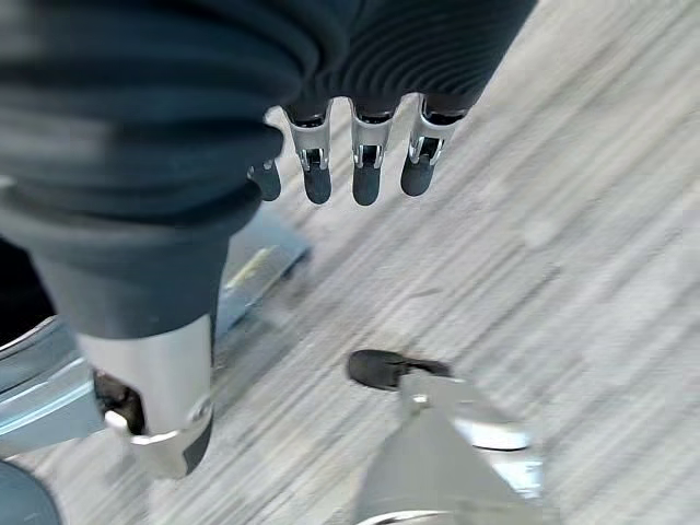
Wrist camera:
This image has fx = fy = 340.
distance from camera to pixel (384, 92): 0.091 m
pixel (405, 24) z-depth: 0.070 m
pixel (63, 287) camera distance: 0.052 m
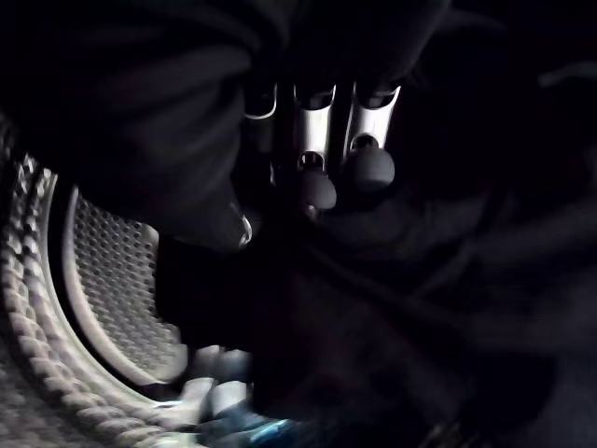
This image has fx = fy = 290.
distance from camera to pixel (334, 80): 0.075 m
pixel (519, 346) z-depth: 0.096 m
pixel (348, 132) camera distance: 0.105 m
